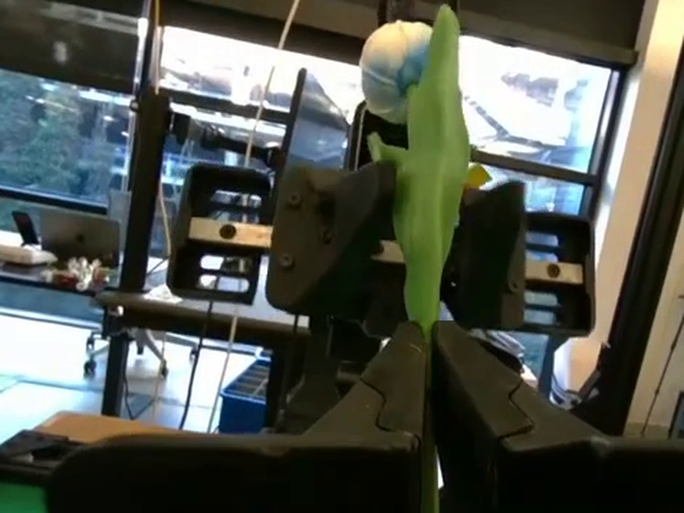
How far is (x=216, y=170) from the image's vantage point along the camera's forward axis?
0.633 feet

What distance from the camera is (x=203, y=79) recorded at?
3.26 metres

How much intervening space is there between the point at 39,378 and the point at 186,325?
217.9cm

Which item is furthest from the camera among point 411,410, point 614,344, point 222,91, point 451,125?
point 222,91

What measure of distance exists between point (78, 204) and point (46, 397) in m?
1.42

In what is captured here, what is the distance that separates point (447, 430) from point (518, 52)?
363.7 cm

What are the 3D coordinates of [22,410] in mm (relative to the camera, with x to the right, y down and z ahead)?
(-1481, 717, 2291)

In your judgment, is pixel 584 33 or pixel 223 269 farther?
pixel 584 33

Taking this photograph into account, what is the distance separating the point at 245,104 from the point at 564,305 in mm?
3343

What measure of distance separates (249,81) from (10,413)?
2.32 meters

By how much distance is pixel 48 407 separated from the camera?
2333 mm

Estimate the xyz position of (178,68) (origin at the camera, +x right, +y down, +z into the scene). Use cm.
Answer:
(-109.2, -127.1, 325.9)

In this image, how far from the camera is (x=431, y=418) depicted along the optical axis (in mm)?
89

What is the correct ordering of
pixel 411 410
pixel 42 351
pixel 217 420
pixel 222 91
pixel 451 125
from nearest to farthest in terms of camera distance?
pixel 411 410
pixel 451 125
pixel 217 420
pixel 42 351
pixel 222 91

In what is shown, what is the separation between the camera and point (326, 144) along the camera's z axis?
117.7 centimetres

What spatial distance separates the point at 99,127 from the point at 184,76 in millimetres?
653

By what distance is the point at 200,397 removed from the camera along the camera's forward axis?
8.518 feet

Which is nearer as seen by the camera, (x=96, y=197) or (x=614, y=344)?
(x=614, y=344)

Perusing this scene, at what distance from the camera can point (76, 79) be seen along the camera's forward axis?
3.22 meters

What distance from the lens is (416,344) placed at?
0.288 feet

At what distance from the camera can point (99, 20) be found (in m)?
3.16

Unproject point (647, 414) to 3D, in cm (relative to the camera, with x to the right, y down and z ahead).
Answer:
(214.3, 111.2, 304.5)

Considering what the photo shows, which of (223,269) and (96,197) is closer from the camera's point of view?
(223,269)
